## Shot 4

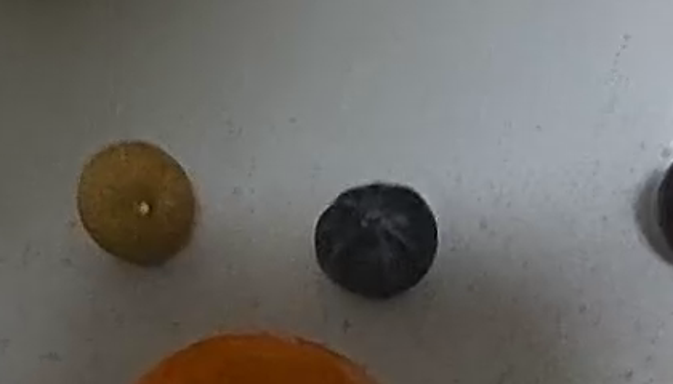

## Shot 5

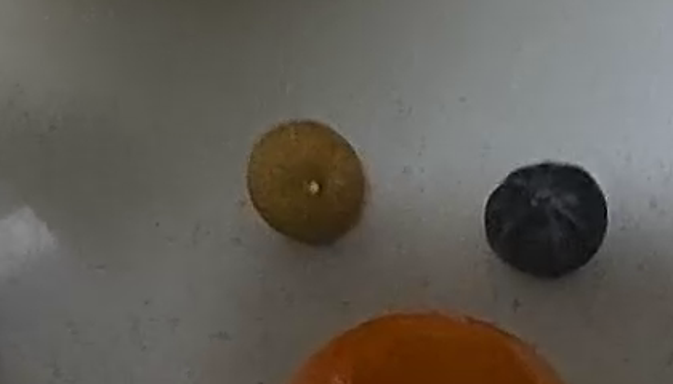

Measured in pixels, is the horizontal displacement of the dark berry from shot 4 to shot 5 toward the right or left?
right
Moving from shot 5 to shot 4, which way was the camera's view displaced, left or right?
right
